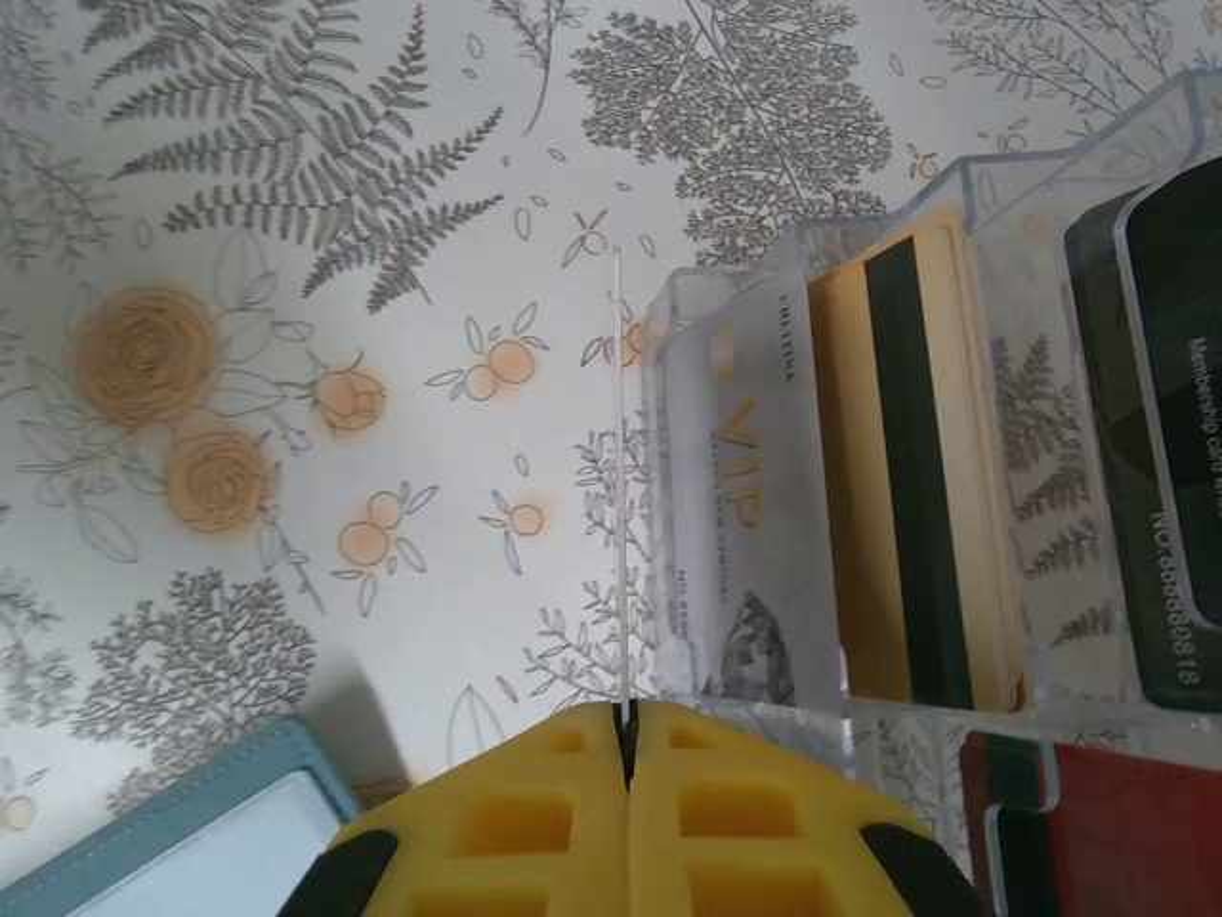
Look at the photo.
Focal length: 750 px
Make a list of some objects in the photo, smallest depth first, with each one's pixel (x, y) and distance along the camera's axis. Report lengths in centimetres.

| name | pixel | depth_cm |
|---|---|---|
| red card | [1127, 835] | 11.0 |
| dark green card | [1179, 661] | 11.6 |
| gold card | [927, 606] | 13.1 |
| white VIP card | [753, 587] | 15.3 |
| teal leather tray | [233, 835] | 16.7 |
| clear plastic card holder | [1049, 268] | 21.2 |

